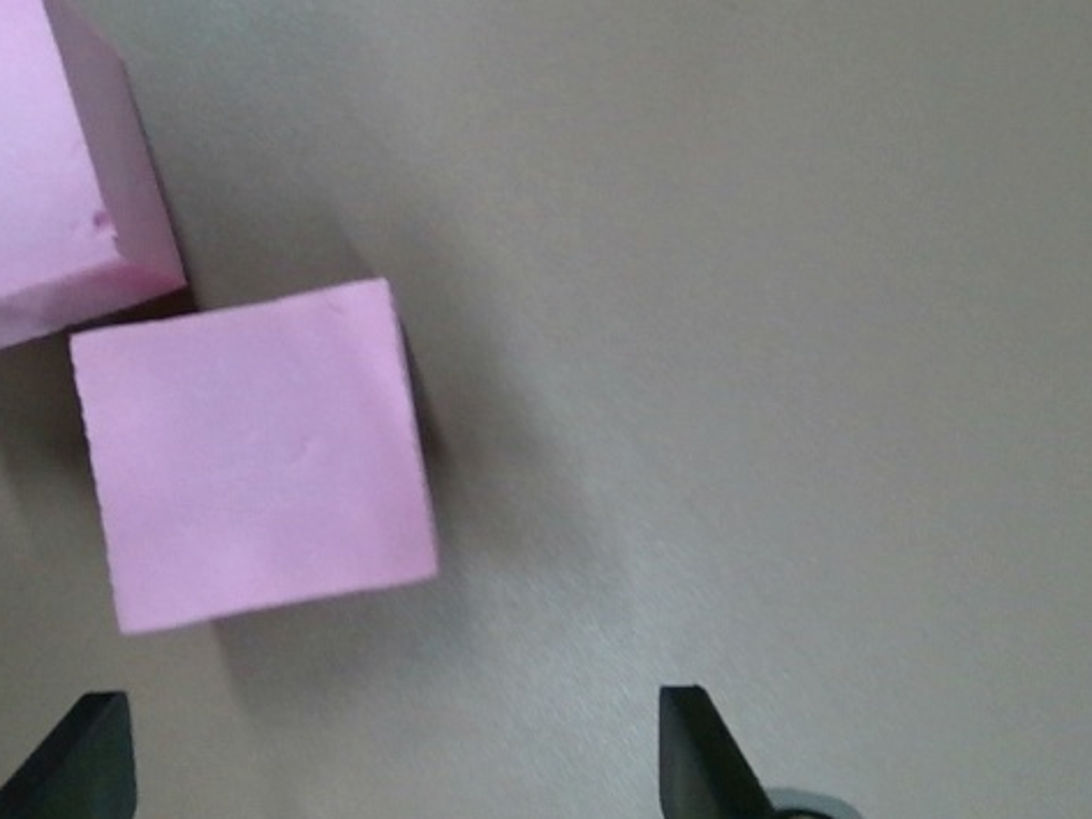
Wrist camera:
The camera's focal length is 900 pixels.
What's the distance to the pink block at (257, 468) from the camera position, in centimetres? Tell me briefly.
Answer:
It's about 17.4 centimeters away.
What's the minimum gripper opening that fits around the pink block at (257, 468), in centimetres? Tell me briefly.
Answer:
That'd be about 6.2 centimeters.
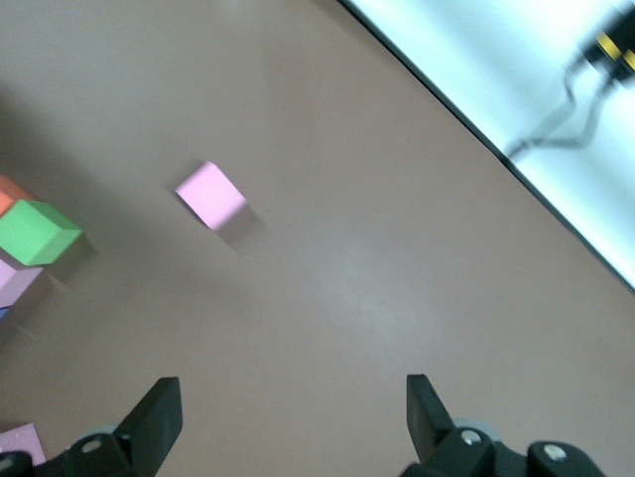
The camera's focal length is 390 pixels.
What's the distance to the orange block at (12, 193) from the camera position, in centimetres? Tell me briefly.
Answer:
It's about 47.8 centimeters away.
